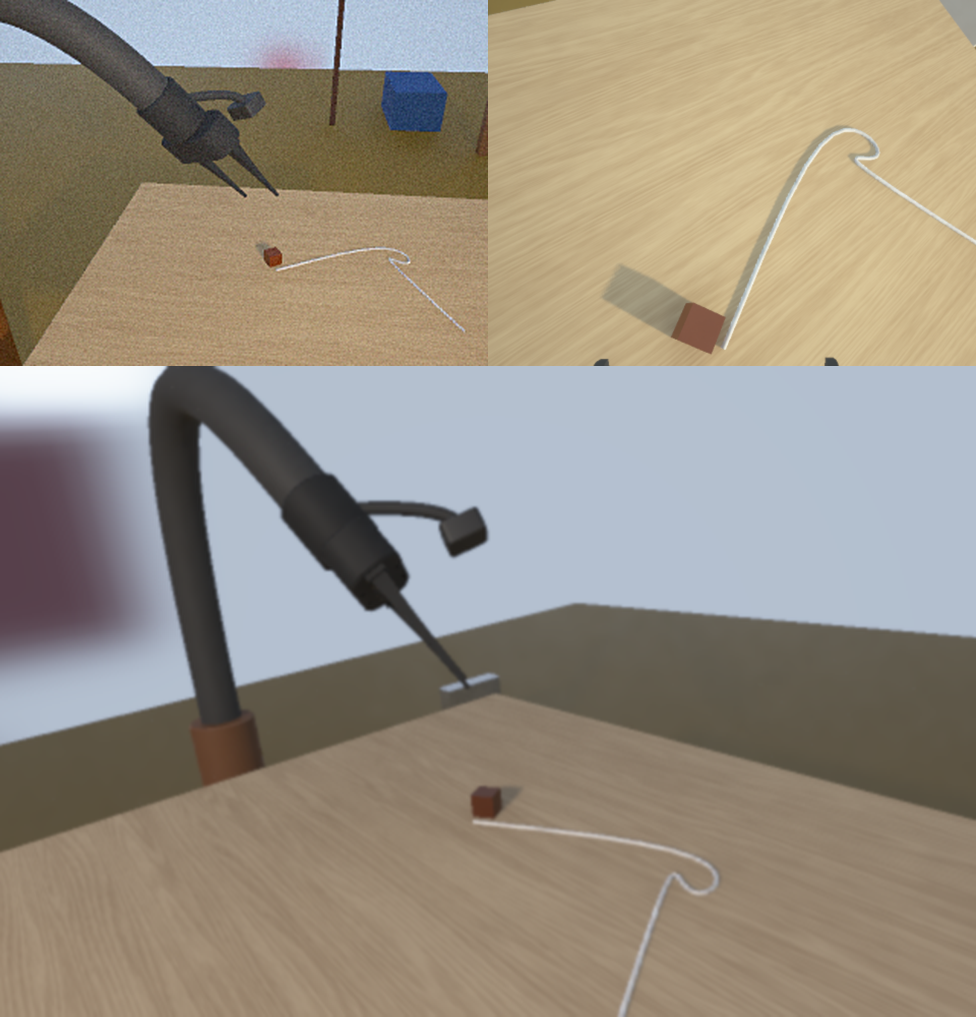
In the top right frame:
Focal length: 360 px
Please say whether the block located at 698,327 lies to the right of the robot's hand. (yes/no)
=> No.
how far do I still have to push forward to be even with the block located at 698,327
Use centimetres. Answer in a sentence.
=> Ignoring sideways offset, the block located at 698,327 is ahead of the fingertips along the gripper's axis by 8.7cm.
